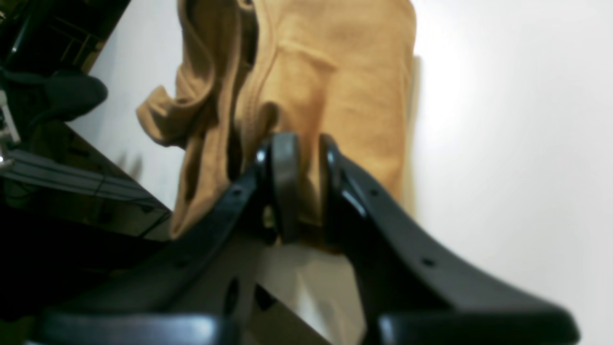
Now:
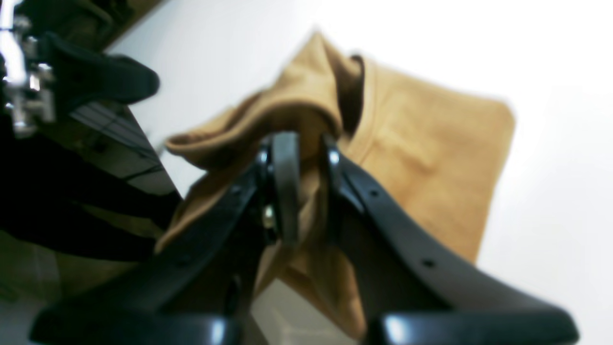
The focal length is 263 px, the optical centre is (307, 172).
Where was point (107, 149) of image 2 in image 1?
[113, 217]
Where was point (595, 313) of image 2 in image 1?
[544, 141]
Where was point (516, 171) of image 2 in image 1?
[439, 54]
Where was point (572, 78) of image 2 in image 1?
out of view
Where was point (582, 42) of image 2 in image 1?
out of view
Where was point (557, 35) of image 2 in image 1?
out of view
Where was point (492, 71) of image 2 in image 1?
out of view
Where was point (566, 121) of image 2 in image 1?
out of view
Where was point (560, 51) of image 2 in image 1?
out of view
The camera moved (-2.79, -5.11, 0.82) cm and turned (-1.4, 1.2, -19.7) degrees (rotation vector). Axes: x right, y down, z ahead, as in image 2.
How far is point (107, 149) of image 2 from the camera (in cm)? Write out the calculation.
Match in image 1: (113, 217)
Lens distortion: small
Without the rotation = (113, 217) rotated by (1.4, -1.2, 19.7) degrees = (102, 141)
Shift in y = 141 - 149 = -8 px, too small to triangulate
Estimated depth ≈ 153.3 cm
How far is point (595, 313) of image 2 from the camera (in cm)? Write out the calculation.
Match in image 1: (544, 141)
Lens distortion: too large to triangulate
Estimated depth ≈ 13.5 cm
